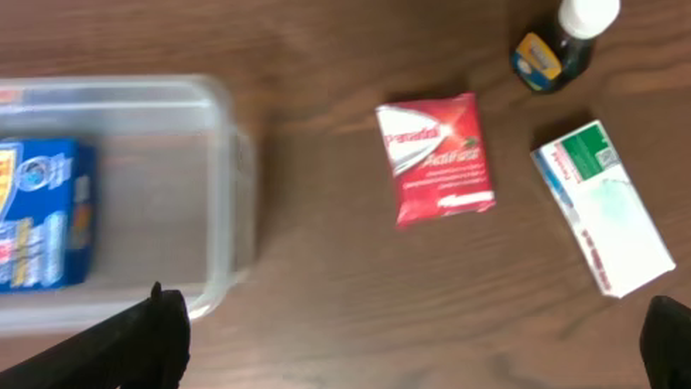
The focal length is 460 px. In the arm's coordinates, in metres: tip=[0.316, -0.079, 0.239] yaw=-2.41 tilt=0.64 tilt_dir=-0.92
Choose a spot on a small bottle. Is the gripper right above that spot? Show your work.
Small bottle: at (554, 50)
Spot straight below the gripper: (395, 279)
Gap right in the image ≈ 0.104 m
Gap up in the image ≈ 0.152 m
Image right, in the arm's axes = (cos(yaw), sin(yaw)) = (cos(-2.41), sin(-2.41)) = (-0.744, -0.668)
Image up, in the arm's axes = (-sin(yaw), cos(yaw)) = (0.668, -0.744)
Move = gap right × image right + gap up × image up = 0.104 × (-0.744, -0.668) + 0.152 × (0.668, -0.744) = (0.024, -0.183) m
New position = tip + move = (0.316, -0.079) + (0.024, -0.183) = (0.340, -0.262) m
Length of the move = √(0.024² + (-0.183)²) = 0.185 m
Lined up (within 0.02 m)? 0.185 ≥ 0.02, so no
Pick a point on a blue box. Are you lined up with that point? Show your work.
Blue box: at (30, 176)
Spot straight below the gripper: (395, 279)
Gap right in the image ≈ -0.244 m
Gap up in the image ≈ 0.067 m
Image right, in the arm's axes = (cos(yaw), sin(yaw)) = (cos(-2.41), sin(-2.41)) = (-0.744, -0.668)
Image up, in the arm's axes = (-sin(yaw), cos(yaw)) = (0.668, -0.744)
Move = gap right × image right + gap up × image up = -0.244 × (-0.744, -0.668) + 0.067 × (0.668, -0.744) = (0.226, 0.113) m
New position = tip + move = (0.316, -0.079) + (0.226, 0.113) = (0.542, 0.034) m
Length of the move = √(0.226² + 0.113²) = 0.253 m
Lined up (within 0.02 m)? 0.253 ≥ 0.02, so no
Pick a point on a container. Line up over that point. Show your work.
Container: at (174, 228)
Spot straight below the gripper: (395, 279)
Gap right in the image ≈ -0.163 m
Gap up in the image ≈ 0.036 m
Image right, in the arm's axes = (cos(yaw), sin(yaw)) = (cos(-2.41), sin(-2.41)) = (-0.744, -0.668)
Image up, in the arm's axes = (-sin(yaw), cos(yaw)) = (0.668, -0.744)
Move = gap right × image right + gap up × image up = -0.163 × (-0.744, -0.668) + 0.036 × (0.668, -0.744) = (0.145, 0.082) m
New position = tip + move = (0.316, -0.079) + (0.145, 0.082) = (0.461, 0.003) m
Length of the move = √(0.145² + 0.082²) = 0.167 m
Lined up to begin with (within 0.02 m)? 0.167 ≥ 0.02, so no
